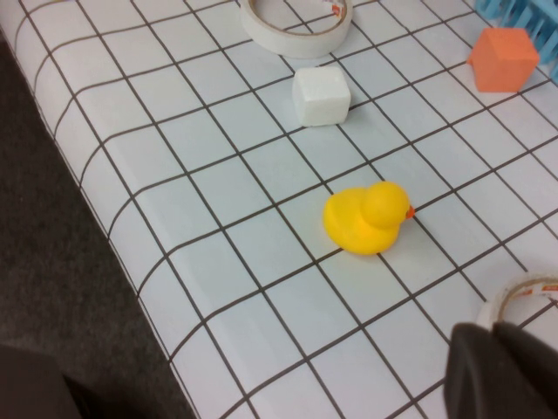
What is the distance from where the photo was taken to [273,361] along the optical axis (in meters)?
0.30

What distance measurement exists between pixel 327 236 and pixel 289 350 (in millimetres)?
82

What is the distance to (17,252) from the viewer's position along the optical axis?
1.08 metres

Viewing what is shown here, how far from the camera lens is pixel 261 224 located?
0.35 m

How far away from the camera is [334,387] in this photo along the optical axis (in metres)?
0.30

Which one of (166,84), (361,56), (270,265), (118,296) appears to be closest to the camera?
(270,265)

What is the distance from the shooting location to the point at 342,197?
1.127ft

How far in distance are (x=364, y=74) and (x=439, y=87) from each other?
6.4 centimetres

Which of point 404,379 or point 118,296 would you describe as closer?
point 404,379

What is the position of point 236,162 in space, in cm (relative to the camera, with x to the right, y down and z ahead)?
(-2.5, -3.7, 37.3)

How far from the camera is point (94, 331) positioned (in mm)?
1017

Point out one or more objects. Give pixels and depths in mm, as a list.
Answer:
- yellow duck (366, 219): 327 mm

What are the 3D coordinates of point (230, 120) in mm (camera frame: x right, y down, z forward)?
(-31, -71, 393)

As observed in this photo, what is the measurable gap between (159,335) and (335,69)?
229mm

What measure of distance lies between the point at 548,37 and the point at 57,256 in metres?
0.95

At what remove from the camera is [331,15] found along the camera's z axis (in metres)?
0.47

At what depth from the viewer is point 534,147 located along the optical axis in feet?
1.40

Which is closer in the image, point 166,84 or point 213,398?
point 213,398
